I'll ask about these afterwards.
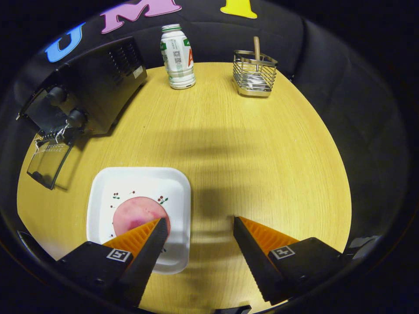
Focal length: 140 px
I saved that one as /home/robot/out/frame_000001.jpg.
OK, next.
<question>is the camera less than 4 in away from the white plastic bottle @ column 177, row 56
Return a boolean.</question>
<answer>False</answer>
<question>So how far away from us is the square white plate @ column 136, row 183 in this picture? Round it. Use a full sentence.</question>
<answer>The square white plate @ column 136, row 183 is at a depth of 7 in.</answer>
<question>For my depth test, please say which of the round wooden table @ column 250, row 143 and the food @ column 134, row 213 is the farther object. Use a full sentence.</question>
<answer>Of the round wooden table @ column 250, row 143 and the food @ column 134, row 213, the more distant from the viewpoint is the round wooden table.</answer>
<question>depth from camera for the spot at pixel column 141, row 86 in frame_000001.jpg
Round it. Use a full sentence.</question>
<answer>As far as I can tell, the spot at pixel column 141, row 86 in frame_000001.jpg is 13 in from the camera.</answer>
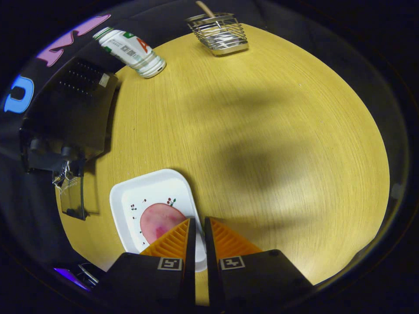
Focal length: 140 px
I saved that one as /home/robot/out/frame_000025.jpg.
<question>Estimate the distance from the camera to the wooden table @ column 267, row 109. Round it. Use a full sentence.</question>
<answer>The camera sees the wooden table @ column 267, row 109 at a depth of 6 in.</answer>
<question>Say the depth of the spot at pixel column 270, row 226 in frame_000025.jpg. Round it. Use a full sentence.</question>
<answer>The spot at pixel column 270, row 226 in frame_000025.jpg has a depth from the camera of 5 in.</answer>
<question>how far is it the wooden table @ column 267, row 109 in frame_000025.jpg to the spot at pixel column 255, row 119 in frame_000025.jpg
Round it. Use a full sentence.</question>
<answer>The vector from the wooden table @ column 267, row 109 in frame_000025.jpg to the spot at pixel column 255, row 119 in frame_000025.jpg has a length of 1 in.</answer>
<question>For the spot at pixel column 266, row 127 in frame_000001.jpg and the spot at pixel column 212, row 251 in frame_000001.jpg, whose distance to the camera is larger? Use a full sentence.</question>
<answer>Comparing the spot at pixel column 212, row 251 in frame_000001.jpg and the spot at pixel column 266, row 127 in frame_000001.jpg, the more distant object is the spot at pixel column 266, row 127 in frame_000001.jpg.</answer>
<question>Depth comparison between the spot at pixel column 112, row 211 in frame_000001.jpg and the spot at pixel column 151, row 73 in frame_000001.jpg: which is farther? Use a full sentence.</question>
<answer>Comparing the spot at pixel column 112, row 211 in frame_000001.jpg with the spot at pixel column 151, row 73 in frame_000001.jpg, the object at greater depth is the spot at pixel column 151, row 73 in frame_000001.jpg.</answer>
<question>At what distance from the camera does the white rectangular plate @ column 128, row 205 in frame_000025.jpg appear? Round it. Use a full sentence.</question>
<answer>The depth of the white rectangular plate @ column 128, row 205 in frame_000025.jpg is 7 in.</answer>
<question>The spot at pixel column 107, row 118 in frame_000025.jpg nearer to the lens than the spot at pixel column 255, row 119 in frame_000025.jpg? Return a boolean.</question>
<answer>False</answer>
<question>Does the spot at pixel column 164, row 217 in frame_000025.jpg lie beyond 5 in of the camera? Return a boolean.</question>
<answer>True</answer>
